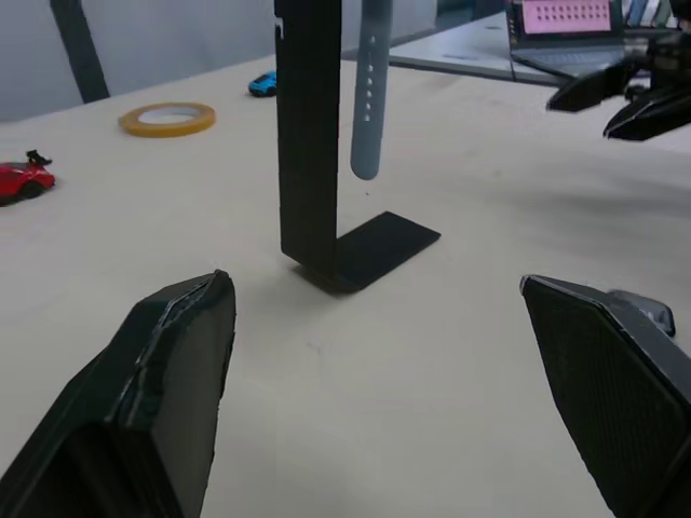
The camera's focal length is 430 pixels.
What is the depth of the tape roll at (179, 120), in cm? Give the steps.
Physical size ≈ 12.1 cm
Opposite edges: (119, 120), (215, 120)
Apparent size = 215 − 119 = 96 px
Depth = focal length × physical size ÷ apparent size = 430 × 12.1 ÷ 96 = 54.2 cm
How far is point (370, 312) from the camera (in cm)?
25.7
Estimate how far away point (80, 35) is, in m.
0.74
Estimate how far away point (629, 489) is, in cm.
6.5
